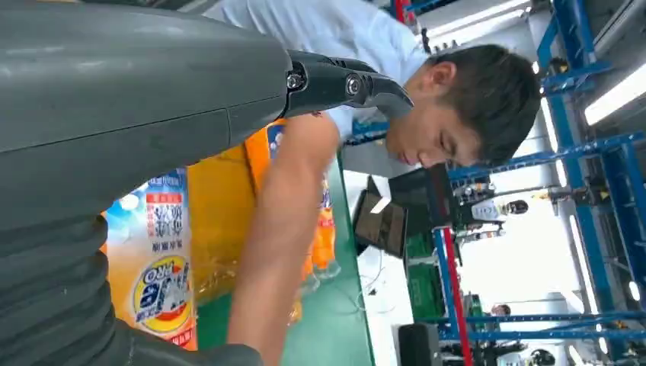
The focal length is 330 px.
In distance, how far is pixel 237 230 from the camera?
46.0 cm

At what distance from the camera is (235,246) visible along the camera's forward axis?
0.45m
